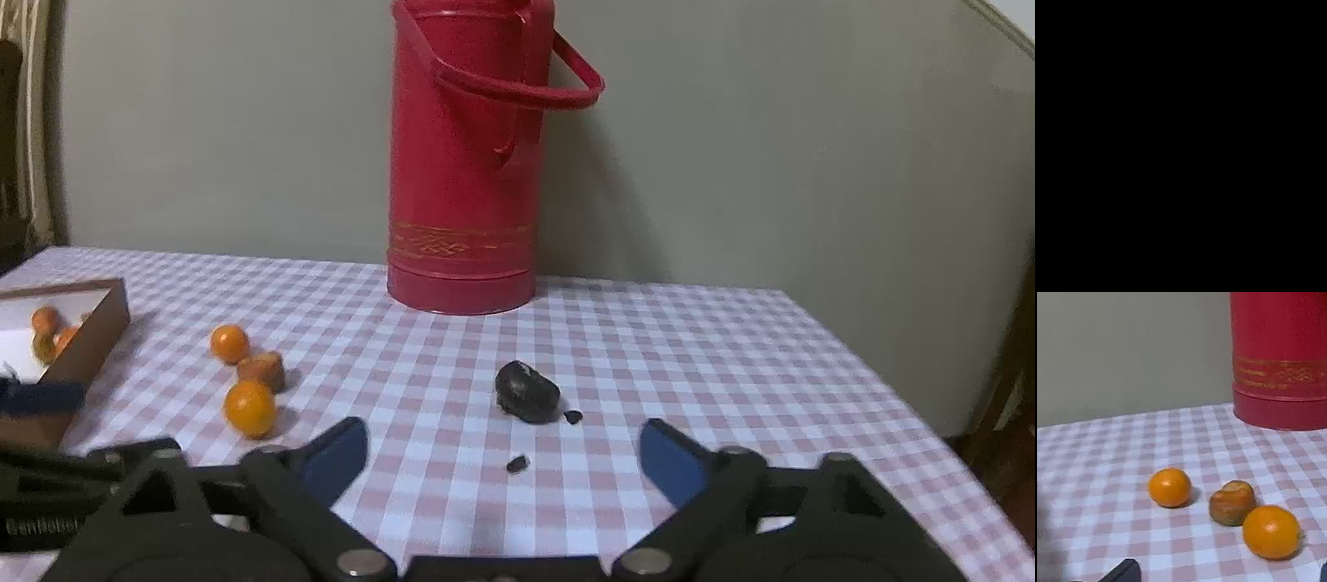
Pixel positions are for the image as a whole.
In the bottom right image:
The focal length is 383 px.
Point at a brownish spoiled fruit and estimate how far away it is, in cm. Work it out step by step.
Location: (1232, 502)
Endpoints: (1216, 523), (1247, 483)
Size in the image = √((1247 - 1216)² + (523 - 483)²) = 51 px
Actual size ≈ 3.6 cm
Depth = focal length × actual size / size in the image = 383 × 3.6 / 51 = 27.0 cm
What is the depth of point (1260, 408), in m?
0.429
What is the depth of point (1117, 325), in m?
0.488
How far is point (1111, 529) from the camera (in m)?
0.274
